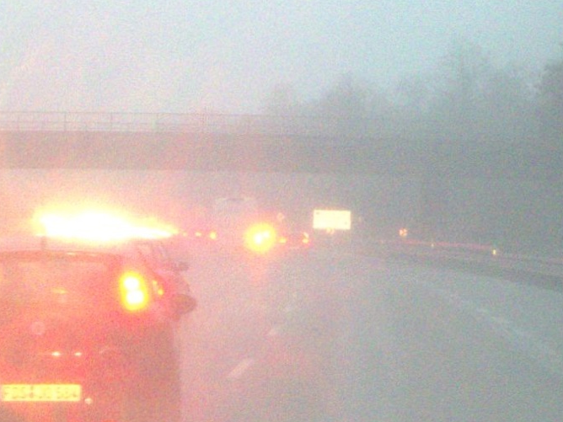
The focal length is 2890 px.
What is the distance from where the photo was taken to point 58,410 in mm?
16398

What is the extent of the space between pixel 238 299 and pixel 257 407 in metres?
0.63

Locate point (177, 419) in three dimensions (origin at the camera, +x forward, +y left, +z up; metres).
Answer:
(16.41, 0.59, -1.17)

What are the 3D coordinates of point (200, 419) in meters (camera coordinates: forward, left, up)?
(16.52, 0.46, -1.19)

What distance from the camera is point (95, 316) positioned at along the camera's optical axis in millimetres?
16426

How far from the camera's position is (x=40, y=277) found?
1651cm

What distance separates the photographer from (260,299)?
647 inches

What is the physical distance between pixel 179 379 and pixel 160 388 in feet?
0.41

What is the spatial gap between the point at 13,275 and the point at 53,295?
0.28m

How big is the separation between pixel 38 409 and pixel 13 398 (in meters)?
0.15

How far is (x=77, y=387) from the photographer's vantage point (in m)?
16.4

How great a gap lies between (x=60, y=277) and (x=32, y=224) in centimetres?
41

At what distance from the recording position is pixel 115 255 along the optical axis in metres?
16.5

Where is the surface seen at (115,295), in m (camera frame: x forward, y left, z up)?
(16.54, 0.95, -0.48)

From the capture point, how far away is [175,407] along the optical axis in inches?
646

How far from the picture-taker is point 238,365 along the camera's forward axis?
53.8 feet

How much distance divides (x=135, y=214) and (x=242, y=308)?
2.82ft

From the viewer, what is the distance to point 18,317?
1649 cm
